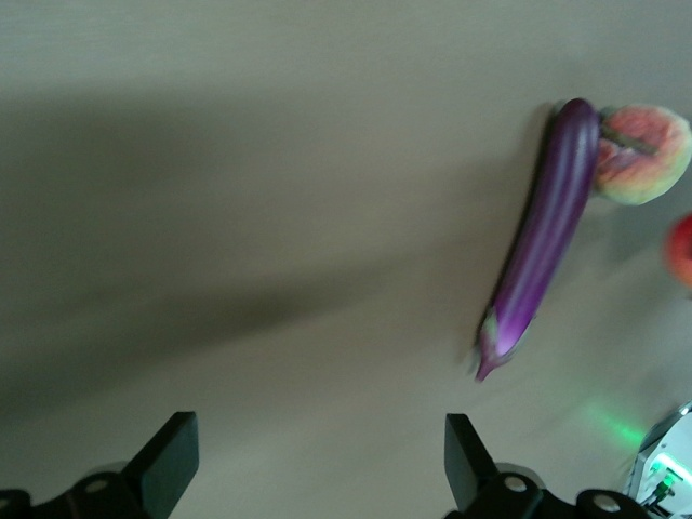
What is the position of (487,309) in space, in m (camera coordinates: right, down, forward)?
(0.126, 0.042, 0.382)

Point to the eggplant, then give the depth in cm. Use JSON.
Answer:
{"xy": [541, 233], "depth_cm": 33.7}

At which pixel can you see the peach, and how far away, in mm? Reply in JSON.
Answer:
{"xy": [646, 155], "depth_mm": 311}

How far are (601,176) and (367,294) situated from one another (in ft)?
0.691

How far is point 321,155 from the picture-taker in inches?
9.58

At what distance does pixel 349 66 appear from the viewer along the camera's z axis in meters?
0.231

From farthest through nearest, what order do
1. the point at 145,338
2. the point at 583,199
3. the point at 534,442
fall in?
the point at 534,442, the point at 583,199, the point at 145,338

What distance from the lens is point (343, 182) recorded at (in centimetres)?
25.7

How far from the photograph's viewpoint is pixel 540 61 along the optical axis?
0.297 meters

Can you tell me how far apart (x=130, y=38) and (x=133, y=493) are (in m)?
0.176

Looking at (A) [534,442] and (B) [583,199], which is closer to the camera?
(B) [583,199]

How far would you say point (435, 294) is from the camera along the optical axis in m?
0.340

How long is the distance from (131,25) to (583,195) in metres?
0.314

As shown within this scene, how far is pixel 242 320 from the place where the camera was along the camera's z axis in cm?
26.1

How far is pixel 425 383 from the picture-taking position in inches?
14.96

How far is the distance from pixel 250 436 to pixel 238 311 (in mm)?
104

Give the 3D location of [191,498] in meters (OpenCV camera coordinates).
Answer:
(-0.112, 0.167, 0.295)

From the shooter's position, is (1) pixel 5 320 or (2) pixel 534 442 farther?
(2) pixel 534 442

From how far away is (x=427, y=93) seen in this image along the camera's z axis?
0.860 ft
